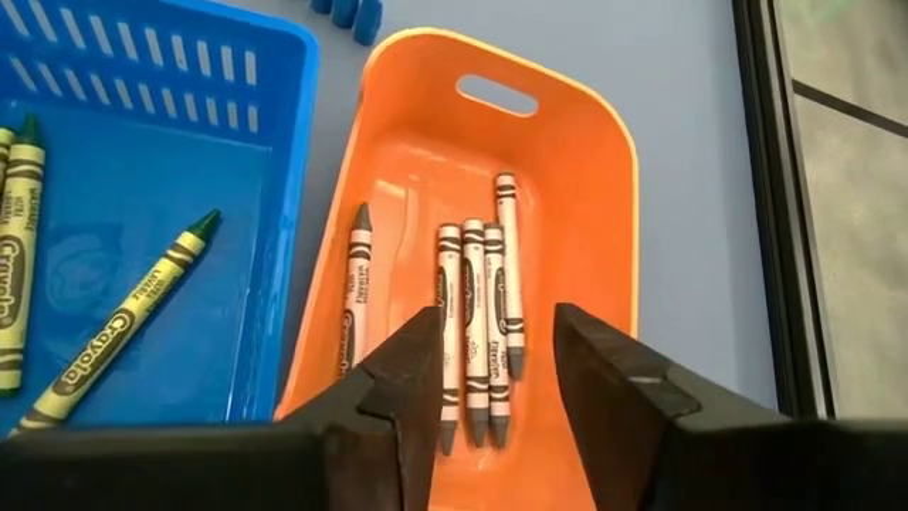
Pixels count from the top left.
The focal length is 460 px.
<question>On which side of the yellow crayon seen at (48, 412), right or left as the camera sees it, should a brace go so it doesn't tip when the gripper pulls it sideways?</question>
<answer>Right.</answer>
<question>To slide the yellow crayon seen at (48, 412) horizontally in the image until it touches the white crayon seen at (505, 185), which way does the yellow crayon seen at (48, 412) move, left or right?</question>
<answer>Right.</answer>
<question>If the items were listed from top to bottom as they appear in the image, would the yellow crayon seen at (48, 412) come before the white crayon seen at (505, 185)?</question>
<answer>No.</answer>
